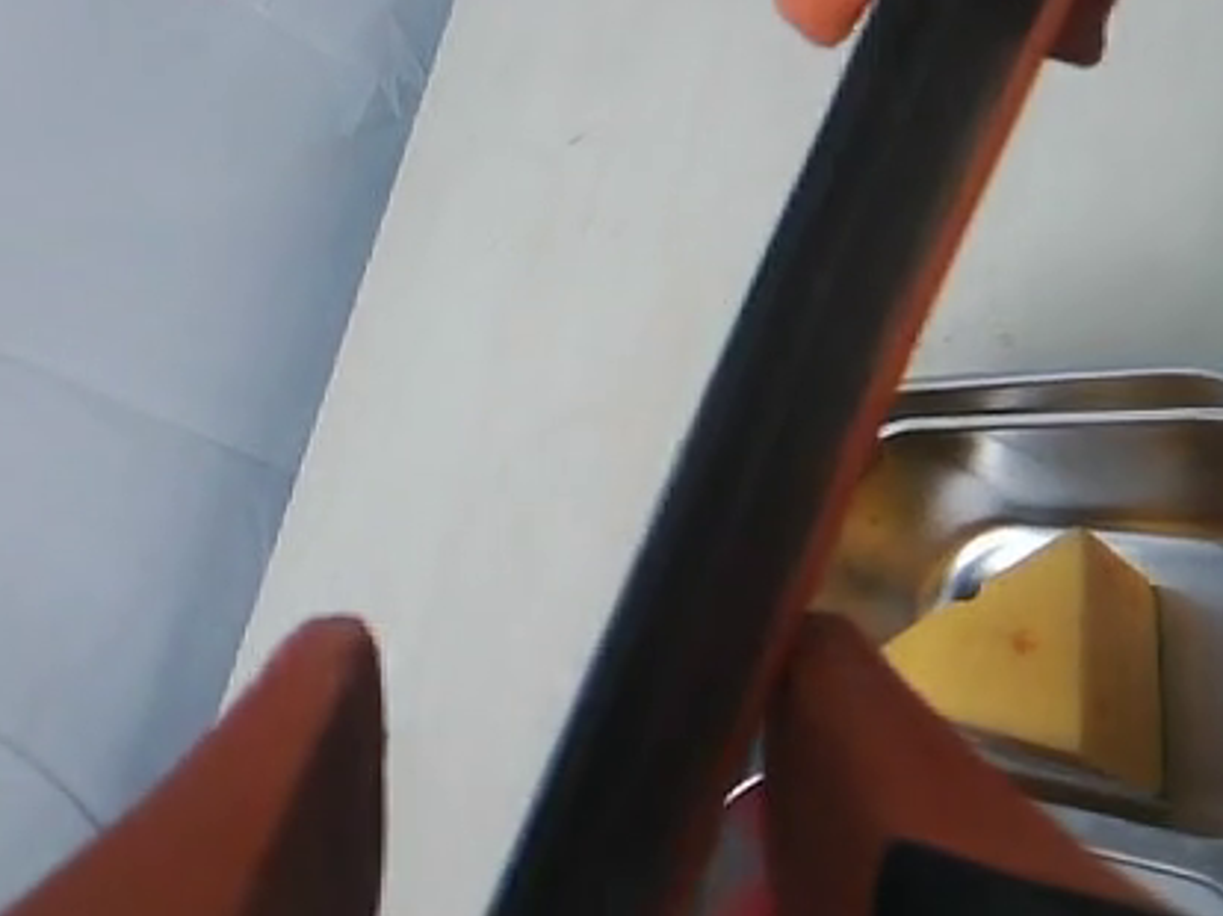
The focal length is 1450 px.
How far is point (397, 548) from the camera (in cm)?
59.9
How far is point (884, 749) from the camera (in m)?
0.092
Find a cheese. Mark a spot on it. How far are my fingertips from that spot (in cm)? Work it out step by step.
Where the fingertips would meet: at (573, 728), depth ≈ 12.0 cm
Cheese: at (1047, 660), depth ≈ 30.8 cm
Ahead = object depth − fingertip depth = 30.8 − 12.0 = 18.8 cm
Right of the fingertips ≈ 10.2 cm
Down from the fingertips ≈ 3.5 cm
Total distance = √(ahead² + right² + down²) = √(18.8² + 10.2² + 3.5²) = 21.7 cm
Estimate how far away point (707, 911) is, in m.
0.332
